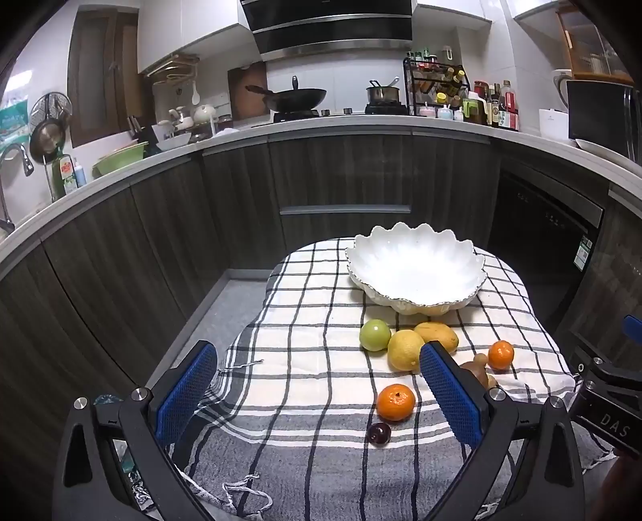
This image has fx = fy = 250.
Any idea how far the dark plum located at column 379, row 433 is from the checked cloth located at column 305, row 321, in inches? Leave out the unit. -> 9.5
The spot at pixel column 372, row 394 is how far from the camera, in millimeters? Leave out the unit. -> 297
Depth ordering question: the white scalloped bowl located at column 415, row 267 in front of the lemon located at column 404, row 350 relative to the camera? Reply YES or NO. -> NO
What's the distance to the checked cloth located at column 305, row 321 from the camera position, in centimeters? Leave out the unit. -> 43.1
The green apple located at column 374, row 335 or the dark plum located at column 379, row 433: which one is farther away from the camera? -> green apple
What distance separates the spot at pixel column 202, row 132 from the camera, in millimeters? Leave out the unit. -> 1248
